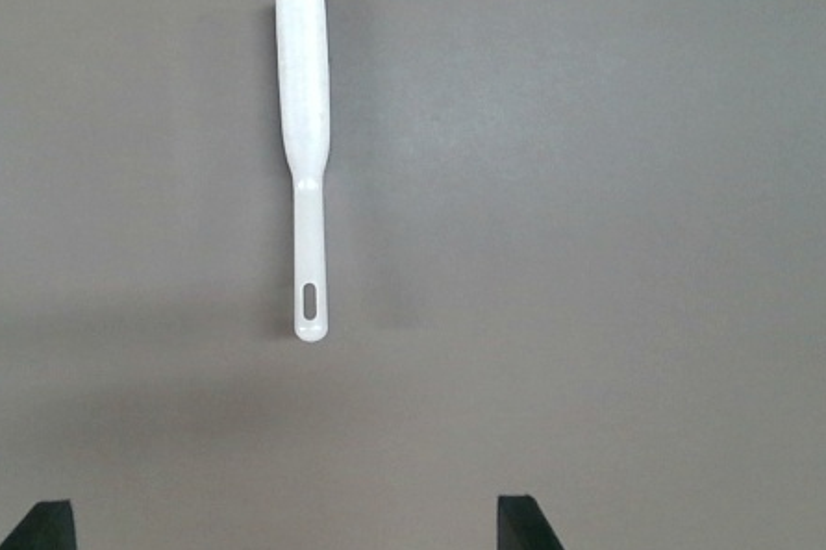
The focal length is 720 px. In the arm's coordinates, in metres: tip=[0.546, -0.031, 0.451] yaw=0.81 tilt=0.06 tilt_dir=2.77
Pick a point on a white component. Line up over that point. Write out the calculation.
White component: at (302, 52)
Where the gripper would land: (326, 298)
Error right in the image: about -0.017 m
Error up in the image: about 0.186 m
Image right, in the arm's axes = (cos(yaw), sin(yaw)) = (cos(0.81), sin(0.81)) = (0.689, 0.724)
Image up, in the arm's axes = (-sin(yaw), cos(yaw)) = (-0.724, 0.689)
Move = error right * image right + error up * image up = -0.017 * (0.689, 0.724) + 0.186 * (-0.724, 0.689) = (-0.146, 0.116) m
Target = tip + move = (0.546, -0.031) + (-0.146, 0.116) = (0.400, 0.085) m
Distance to move = sqrt((-0.146)^2 + 0.116^2) = 0.186 m
Lined up before the move (within 0.02 m)? 0.186 >= 0.02, so no
